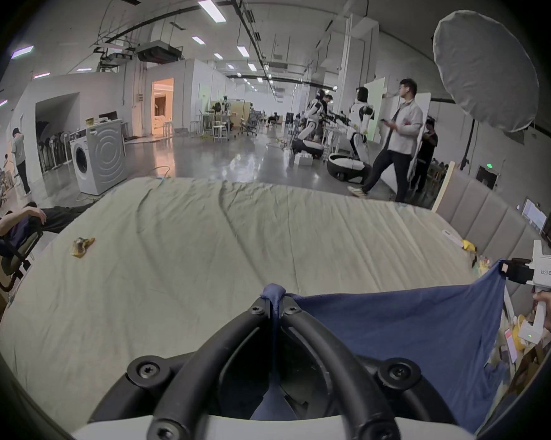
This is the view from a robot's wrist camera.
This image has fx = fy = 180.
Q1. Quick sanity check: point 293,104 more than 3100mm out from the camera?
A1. yes

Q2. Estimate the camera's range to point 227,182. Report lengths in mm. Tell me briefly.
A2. Seen from the camera, point 227,182 lies at a depth of 821mm.

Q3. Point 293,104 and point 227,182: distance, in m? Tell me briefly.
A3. Point 227,182 lies at a distance from point 293,104 of about 6.603m.

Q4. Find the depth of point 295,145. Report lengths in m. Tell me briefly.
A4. Along the camera's viewing axis, point 295,145 is 3.554m out.

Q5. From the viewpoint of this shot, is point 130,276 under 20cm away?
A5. no

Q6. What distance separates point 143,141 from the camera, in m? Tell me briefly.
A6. The camera is separated from point 143,141 by 4.439m.

